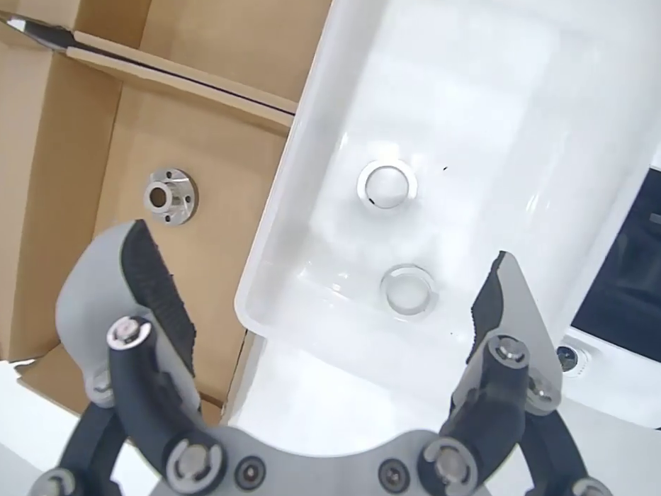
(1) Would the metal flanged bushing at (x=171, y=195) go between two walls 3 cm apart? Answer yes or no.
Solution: no
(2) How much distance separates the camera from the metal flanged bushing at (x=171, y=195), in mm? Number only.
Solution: 312
